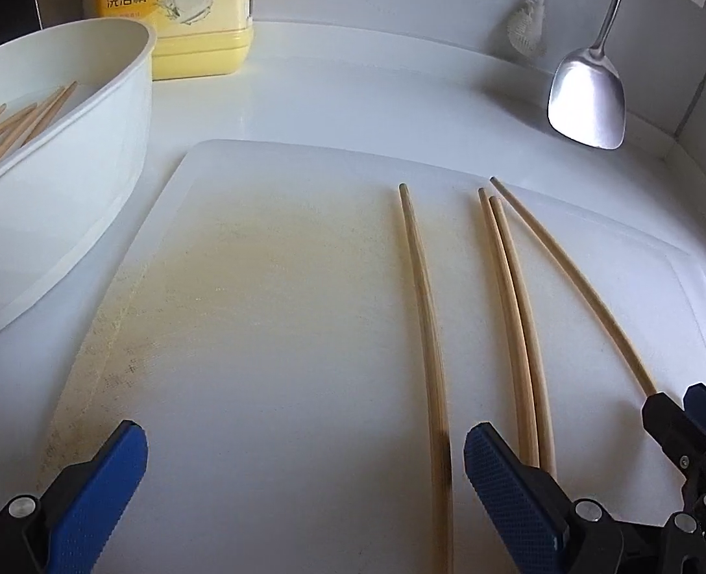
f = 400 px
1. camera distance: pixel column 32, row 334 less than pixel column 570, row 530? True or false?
False
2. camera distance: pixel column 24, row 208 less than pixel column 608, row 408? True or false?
True
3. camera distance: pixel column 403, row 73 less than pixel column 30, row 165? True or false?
False
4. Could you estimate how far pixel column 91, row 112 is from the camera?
About 11.3 cm
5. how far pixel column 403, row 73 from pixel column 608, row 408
About 34.3 cm
